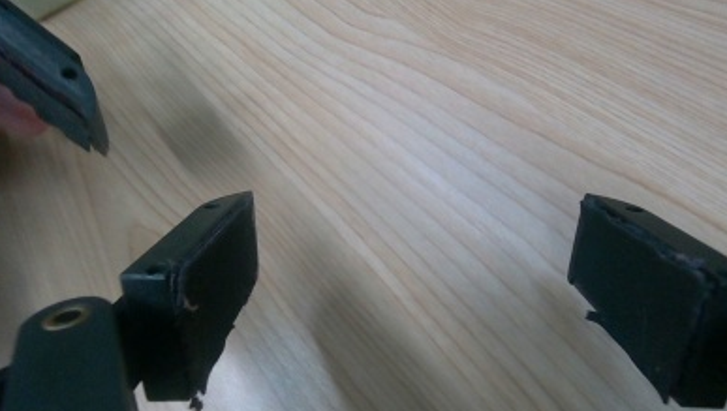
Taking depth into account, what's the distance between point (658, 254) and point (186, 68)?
approximately 18.6 cm
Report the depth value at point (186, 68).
approximately 18.2 cm
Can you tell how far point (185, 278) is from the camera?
approximately 6.3 cm
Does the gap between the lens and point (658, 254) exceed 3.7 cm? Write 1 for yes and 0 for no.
1
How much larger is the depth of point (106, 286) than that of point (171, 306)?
approximately 7.6 cm
